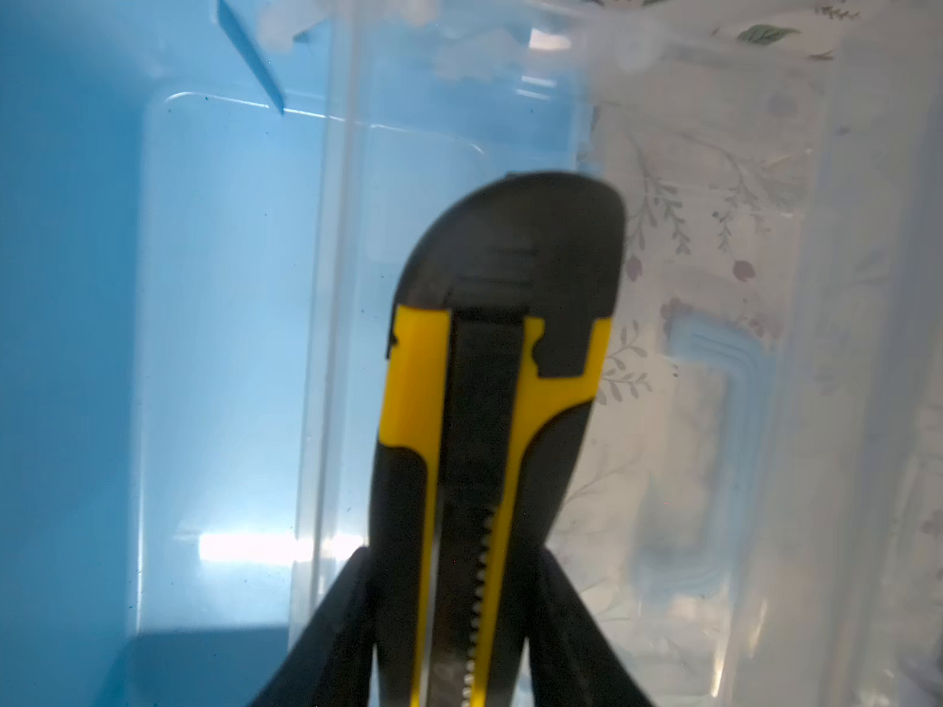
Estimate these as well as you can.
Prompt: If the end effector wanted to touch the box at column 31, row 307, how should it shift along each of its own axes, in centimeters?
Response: left: 11.9 / up: 4.6 / forward: 4.5

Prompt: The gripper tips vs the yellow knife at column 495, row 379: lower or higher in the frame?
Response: lower

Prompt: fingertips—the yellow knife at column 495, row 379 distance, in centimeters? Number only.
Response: 5.4

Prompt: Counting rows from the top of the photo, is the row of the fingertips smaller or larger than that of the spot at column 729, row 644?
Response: smaller

